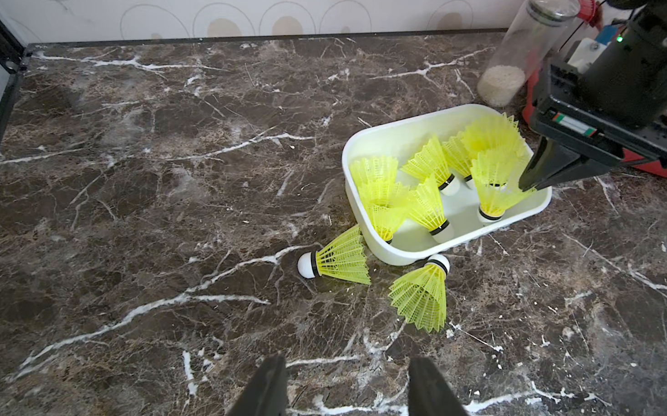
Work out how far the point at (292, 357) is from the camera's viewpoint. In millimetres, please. 321
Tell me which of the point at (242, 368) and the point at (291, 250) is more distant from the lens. point at (291, 250)
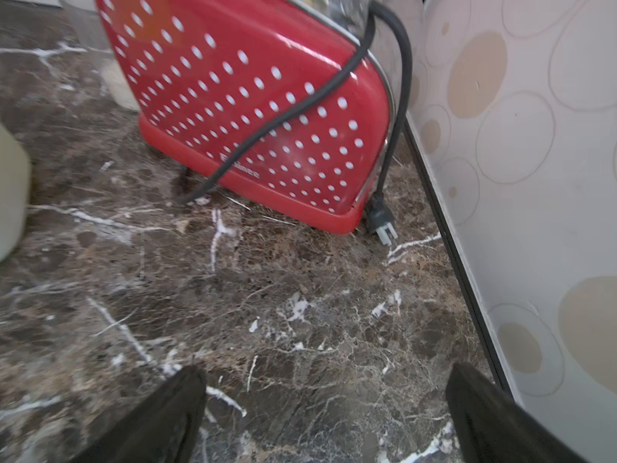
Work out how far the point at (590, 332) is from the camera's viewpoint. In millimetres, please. 241
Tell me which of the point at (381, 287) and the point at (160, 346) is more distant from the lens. point at (381, 287)
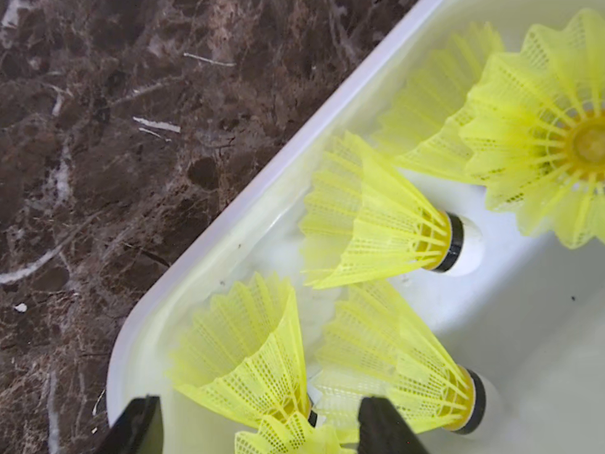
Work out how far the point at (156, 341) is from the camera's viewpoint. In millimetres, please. 163
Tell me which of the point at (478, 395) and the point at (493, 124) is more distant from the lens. point at (478, 395)
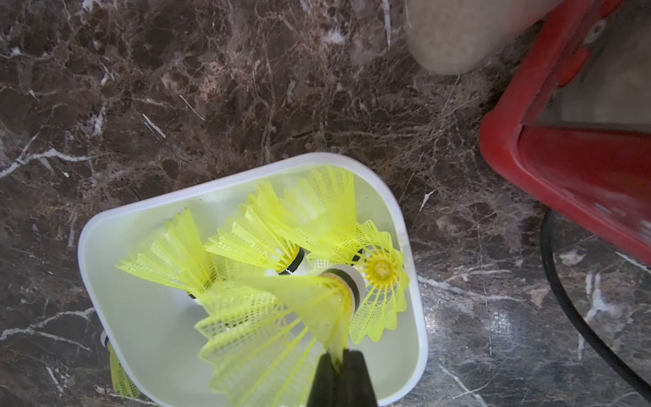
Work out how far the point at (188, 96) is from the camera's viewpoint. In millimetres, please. 237
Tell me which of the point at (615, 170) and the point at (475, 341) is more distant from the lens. point at (475, 341)
